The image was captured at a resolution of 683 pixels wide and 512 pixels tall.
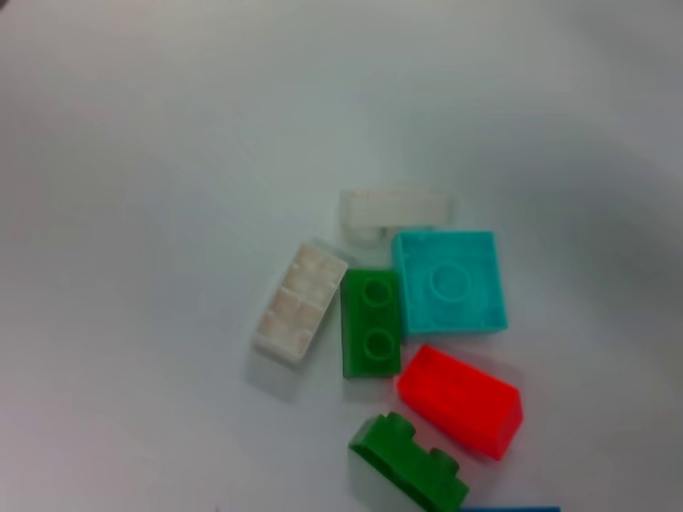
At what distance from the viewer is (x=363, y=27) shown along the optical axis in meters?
0.230

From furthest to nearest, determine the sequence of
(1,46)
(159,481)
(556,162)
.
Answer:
(556,162) > (1,46) > (159,481)

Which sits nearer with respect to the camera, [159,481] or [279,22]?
[159,481]

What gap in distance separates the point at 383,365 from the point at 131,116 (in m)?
0.108

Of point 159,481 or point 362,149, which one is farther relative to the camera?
point 362,149

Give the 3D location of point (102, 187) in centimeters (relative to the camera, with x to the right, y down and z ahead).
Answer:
(-7.2, -2.2, 19.2)

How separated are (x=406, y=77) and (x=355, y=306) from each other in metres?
0.089

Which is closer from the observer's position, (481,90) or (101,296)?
(101,296)

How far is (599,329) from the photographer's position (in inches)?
8.37

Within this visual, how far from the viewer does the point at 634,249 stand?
0.737ft

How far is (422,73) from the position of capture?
0.229 metres

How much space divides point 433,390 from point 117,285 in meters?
0.094

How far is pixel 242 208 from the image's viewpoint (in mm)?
200

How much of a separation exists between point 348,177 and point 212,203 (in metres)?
0.044

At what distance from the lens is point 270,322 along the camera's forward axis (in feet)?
0.596

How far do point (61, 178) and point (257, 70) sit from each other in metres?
0.071

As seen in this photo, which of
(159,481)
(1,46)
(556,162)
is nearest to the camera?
(159,481)

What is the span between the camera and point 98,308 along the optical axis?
182 mm

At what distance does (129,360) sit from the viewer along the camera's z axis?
17.9 centimetres

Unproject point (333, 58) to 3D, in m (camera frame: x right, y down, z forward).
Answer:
(-0.005, -0.070, 0.223)

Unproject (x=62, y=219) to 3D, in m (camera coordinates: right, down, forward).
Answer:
(-0.082, -0.012, 0.187)

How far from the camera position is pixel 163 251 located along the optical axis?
190 millimetres

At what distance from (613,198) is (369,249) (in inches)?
3.61
